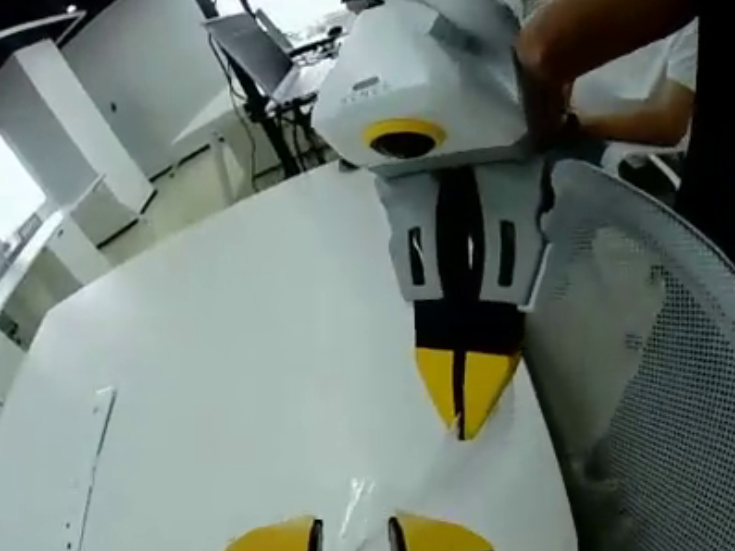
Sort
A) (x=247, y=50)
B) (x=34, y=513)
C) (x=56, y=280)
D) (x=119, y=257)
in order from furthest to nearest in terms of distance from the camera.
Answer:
(x=119, y=257)
(x=56, y=280)
(x=247, y=50)
(x=34, y=513)

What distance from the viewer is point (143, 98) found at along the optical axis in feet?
12.055

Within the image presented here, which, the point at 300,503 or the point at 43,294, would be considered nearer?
the point at 300,503

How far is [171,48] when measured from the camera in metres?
3.397

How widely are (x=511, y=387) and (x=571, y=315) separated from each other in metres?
0.084

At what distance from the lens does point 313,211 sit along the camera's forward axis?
67.1 cm

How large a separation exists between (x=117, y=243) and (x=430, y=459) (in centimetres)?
400.5

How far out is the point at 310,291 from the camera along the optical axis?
20.38 inches

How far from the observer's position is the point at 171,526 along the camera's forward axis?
320mm

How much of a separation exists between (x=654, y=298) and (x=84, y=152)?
4.118 m

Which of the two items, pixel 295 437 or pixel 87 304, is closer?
pixel 295 437

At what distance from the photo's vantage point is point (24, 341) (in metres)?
2.363

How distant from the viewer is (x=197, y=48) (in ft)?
11.403

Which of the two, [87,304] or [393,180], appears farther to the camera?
[87,304]

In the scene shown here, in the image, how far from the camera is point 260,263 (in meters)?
0.612

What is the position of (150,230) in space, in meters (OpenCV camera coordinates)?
(-1.947, -0.473, 3.168)

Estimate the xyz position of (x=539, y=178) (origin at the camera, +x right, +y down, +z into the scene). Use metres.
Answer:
(0.069, -0.041, 0.145)

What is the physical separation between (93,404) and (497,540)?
2.100 feet

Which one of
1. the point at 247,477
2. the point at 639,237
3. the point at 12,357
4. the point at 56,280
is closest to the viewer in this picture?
the point at 639,237

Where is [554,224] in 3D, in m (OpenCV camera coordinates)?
(0.162, -0.049, 0.313)

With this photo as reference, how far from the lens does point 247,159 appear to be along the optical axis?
95.77 inches

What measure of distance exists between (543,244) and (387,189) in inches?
3.06

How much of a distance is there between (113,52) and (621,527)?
16.686 feet
